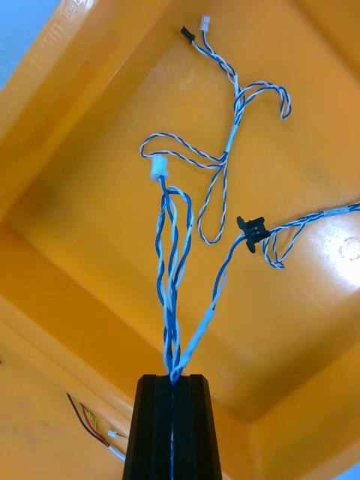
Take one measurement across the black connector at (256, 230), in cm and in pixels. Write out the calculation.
True size ≈ 1.7 cm
Edge pixels: (244, 235), (264, 227)
Size in pixels = √((264 - 244)² + (235 - 227)²) = 22 px
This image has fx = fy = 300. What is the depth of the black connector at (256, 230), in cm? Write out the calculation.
Distance from the camera = focal length · true size / size in pixels = 300 · 1.7 / 22 = 23.2 cm
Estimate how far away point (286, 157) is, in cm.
22.0
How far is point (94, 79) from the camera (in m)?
0.202
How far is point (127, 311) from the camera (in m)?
0.263
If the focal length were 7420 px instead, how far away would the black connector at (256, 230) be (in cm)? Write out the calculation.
Distance from the camera = focal length · true size / size in pixels = 7420 · 1.7 / 22 = 573.4 cm
